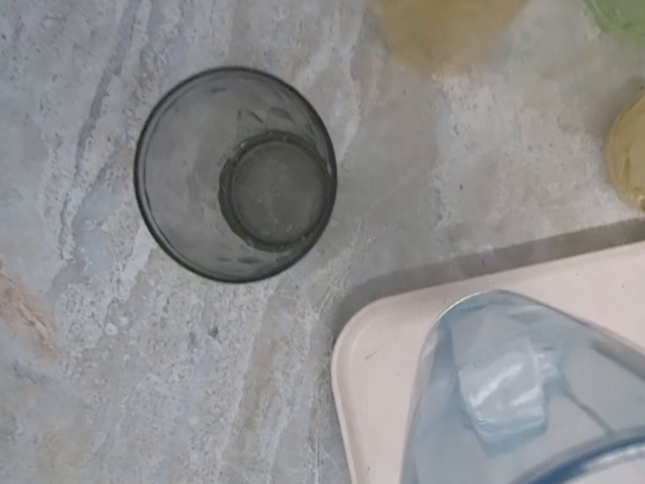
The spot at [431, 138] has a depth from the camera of 27.8 cm.
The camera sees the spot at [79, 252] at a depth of 30.2 cm.
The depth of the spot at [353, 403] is 28.2 cm.
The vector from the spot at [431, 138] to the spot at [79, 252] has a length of 18.4 cm.
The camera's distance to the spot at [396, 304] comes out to 27.5 cm.
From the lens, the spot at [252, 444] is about 29.2 cm away.
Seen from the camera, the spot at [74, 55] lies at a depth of 30.1 cm.
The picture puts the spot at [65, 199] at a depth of 30.3 cm.
